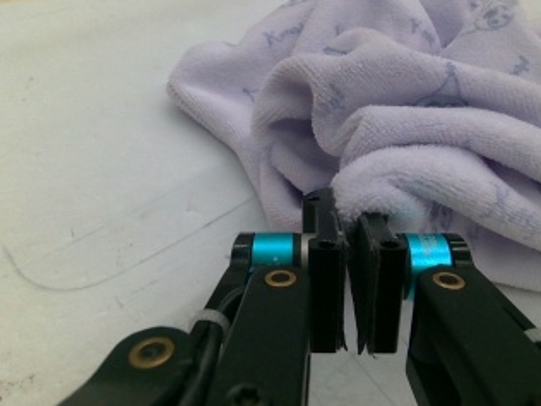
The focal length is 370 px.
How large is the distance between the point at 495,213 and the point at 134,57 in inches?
8.79

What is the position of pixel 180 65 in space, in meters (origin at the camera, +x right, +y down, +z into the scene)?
(-0.047, -0.072, 0.200)

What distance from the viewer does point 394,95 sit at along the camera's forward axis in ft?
0.357

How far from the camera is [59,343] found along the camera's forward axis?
0.136 meters

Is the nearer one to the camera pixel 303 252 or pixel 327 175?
pixel 303 252

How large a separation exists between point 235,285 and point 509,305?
0.052m

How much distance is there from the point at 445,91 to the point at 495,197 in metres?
0.036

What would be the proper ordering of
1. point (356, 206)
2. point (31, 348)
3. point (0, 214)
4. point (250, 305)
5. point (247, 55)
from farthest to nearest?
point (247, 55)
point (0, 214)
point (31, 348)
point (356, 206)
point (250, 305)

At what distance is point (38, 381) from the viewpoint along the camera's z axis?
129 mm

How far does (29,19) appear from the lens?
25.5cm

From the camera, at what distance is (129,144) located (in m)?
0.194

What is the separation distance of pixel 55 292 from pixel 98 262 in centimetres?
1.7

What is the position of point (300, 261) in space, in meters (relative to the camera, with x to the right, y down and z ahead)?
(0.007, 0.013, 0.081)

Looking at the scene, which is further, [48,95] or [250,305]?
[48,95]

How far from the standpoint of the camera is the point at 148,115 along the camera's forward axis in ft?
0.677

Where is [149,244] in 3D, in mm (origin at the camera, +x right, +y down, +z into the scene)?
(-50, 17, 161)

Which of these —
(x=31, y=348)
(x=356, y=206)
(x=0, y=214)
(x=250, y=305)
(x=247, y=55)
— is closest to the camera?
(x=250, y=305)

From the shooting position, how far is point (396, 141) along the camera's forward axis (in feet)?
0.314

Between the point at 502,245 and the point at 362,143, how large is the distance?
0.245ft

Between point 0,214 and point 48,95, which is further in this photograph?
point 48,95

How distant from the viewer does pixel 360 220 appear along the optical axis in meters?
0.088

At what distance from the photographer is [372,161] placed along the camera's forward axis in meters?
0.094
